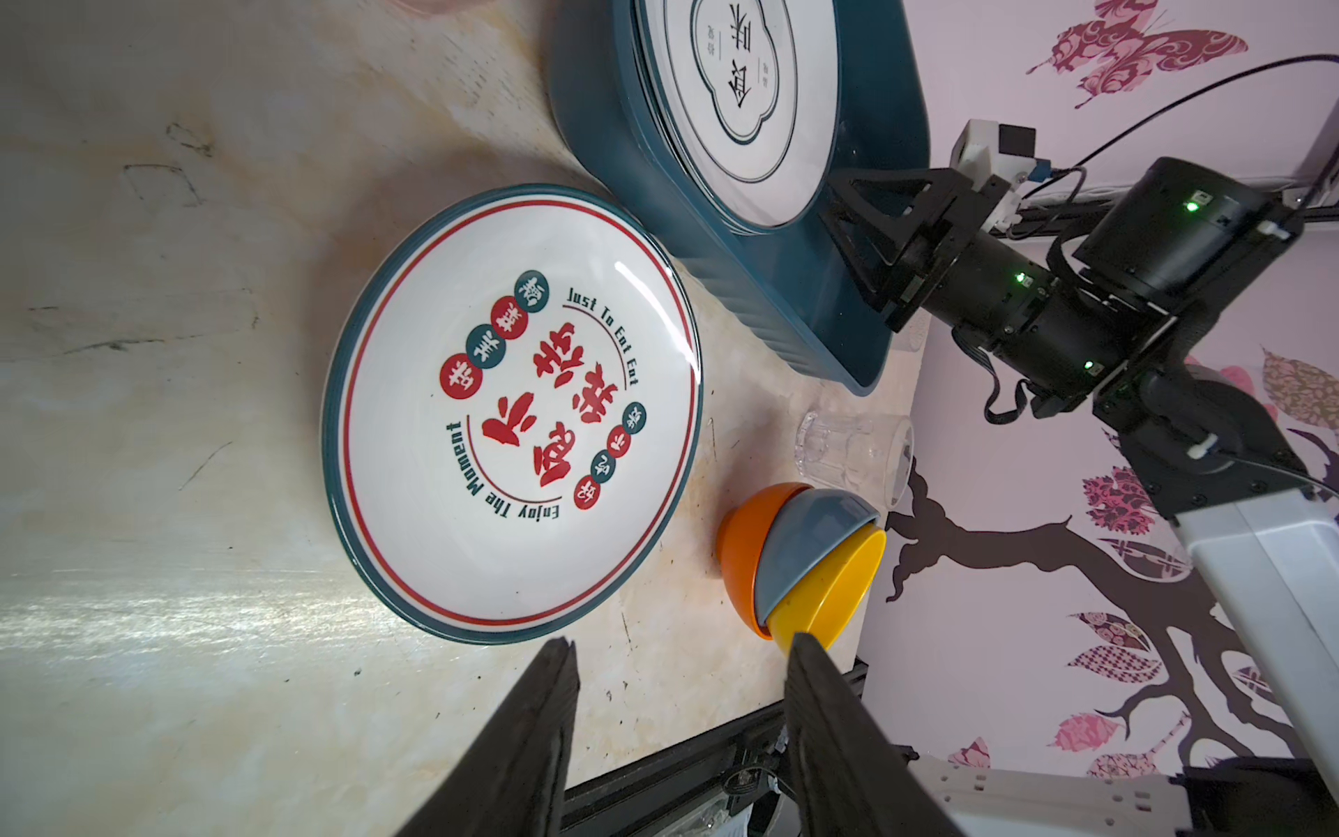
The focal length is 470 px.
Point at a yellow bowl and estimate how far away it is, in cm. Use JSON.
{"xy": [820, 605], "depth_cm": 29.5}
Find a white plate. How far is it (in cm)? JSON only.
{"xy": [509, 434], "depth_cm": 22.7}
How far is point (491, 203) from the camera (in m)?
0.19
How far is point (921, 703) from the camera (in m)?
0.72
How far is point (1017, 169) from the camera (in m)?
0.33
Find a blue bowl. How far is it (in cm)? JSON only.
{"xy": [820, 518], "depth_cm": 31.9}
